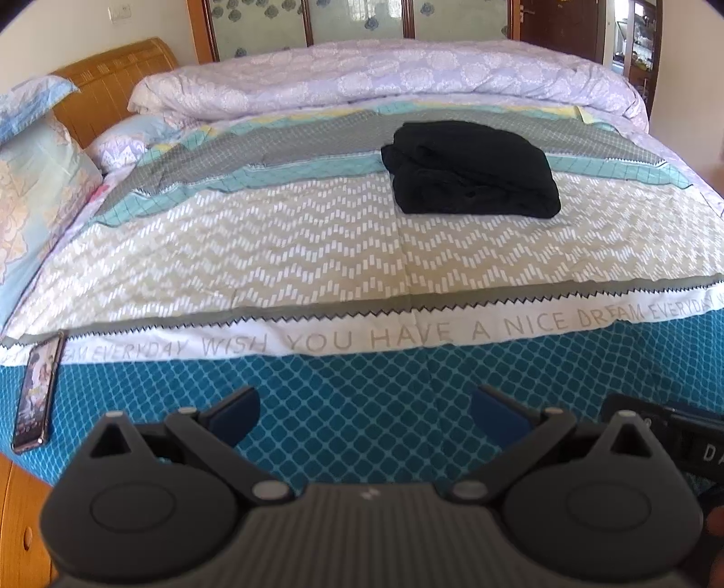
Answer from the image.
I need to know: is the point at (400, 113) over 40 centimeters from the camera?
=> yep
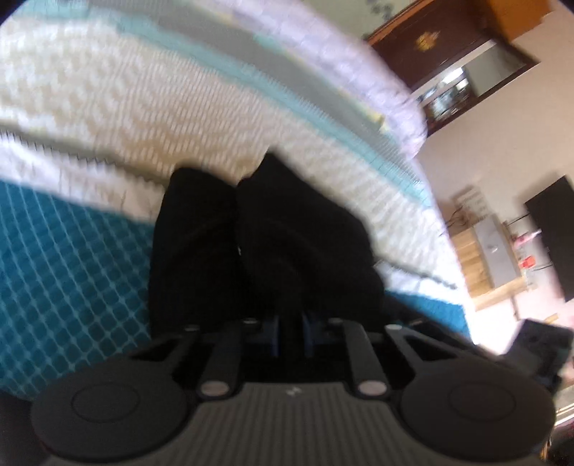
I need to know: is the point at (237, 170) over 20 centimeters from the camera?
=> yep
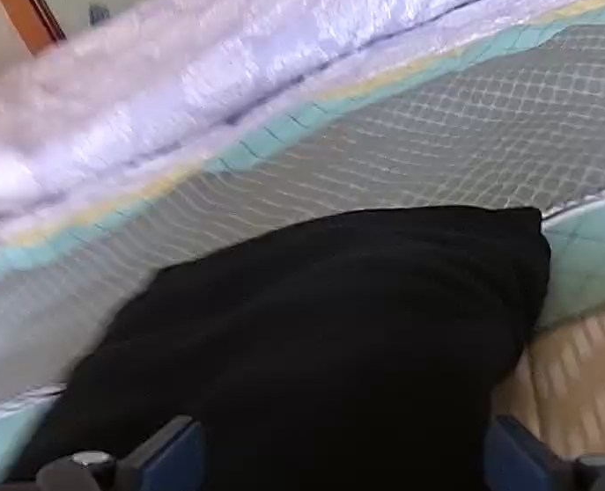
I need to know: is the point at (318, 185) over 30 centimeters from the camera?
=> yep
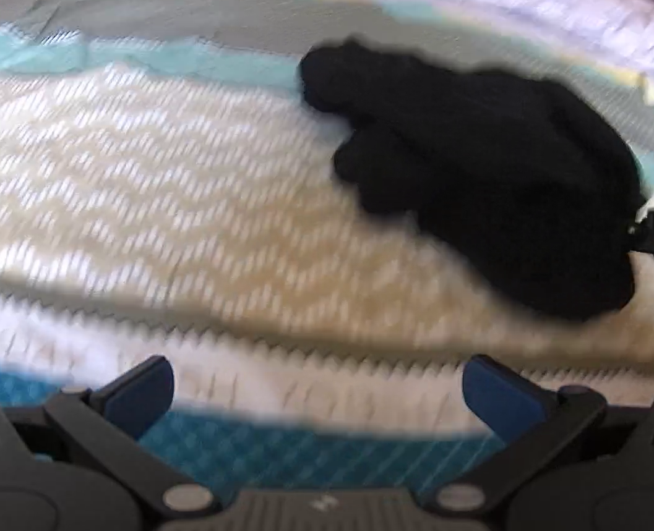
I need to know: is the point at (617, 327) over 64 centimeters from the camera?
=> nope
